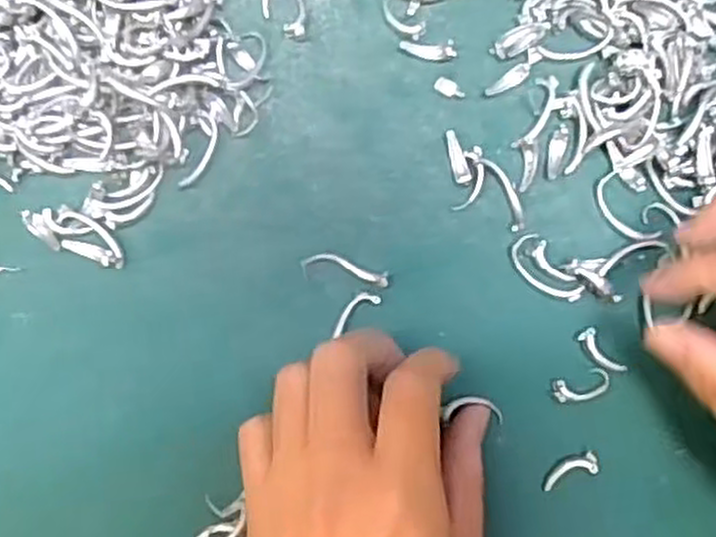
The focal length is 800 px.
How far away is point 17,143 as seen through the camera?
0.286 meters

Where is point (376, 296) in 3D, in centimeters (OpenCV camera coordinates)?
(0.7, 1.0, 28.5)

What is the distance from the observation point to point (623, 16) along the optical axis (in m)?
0.300

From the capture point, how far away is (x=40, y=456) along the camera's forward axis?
0.273m

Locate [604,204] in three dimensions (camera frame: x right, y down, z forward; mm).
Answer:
(91, -24, 295)

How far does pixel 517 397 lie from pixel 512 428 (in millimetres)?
11

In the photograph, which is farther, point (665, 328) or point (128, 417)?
point (128, 417)

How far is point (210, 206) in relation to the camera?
0.291m

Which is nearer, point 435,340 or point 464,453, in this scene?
point 464,453

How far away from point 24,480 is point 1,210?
0.096 meters

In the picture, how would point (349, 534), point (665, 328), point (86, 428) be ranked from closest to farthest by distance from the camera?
point (349, 534) → point (665, 328) → point (86, 428)

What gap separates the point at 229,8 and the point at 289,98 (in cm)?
4.2

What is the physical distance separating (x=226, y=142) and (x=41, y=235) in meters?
0.074

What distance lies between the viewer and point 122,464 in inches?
10.84

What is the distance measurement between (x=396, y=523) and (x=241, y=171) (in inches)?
5.63

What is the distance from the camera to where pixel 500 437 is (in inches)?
11.11

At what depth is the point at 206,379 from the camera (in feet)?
0.928

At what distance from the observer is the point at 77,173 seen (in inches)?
11.33

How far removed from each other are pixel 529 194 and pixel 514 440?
0.294 feet

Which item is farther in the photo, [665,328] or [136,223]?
[136,223]

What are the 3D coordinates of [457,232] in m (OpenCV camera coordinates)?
(0.036, -0.013, 0.291)

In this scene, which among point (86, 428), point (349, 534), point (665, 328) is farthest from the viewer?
point (86, 428)

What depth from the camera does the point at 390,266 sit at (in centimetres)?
28.7
